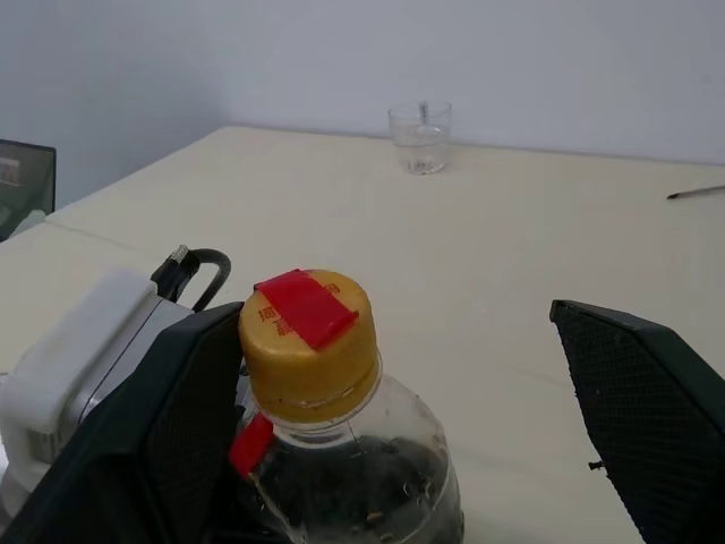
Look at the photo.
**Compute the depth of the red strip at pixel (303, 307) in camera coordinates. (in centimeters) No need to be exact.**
Its depth is about 9 cm.

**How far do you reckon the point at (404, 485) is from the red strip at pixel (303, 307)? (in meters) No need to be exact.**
It comes to 0.05 m.

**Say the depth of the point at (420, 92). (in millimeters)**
The camera is 656 mm from the point at (420, 92).

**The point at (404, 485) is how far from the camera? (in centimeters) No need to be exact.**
It's about 11 cm away.

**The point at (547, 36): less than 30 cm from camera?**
No

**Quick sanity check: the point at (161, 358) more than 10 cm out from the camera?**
No

